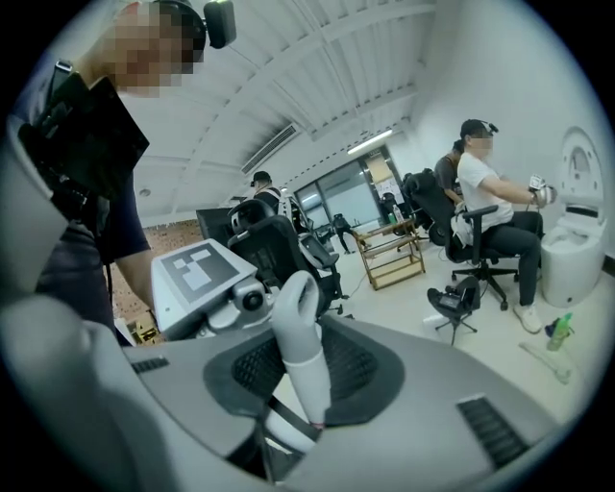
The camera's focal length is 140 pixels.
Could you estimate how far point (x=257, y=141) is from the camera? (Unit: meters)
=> I'd say 2.404 meters.
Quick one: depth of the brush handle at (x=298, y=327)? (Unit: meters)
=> Estimated at 0.069 meters.
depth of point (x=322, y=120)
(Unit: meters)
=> I'd say 2.401 meters.
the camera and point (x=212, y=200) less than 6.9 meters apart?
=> Yes
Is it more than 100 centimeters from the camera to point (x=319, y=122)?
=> Yes
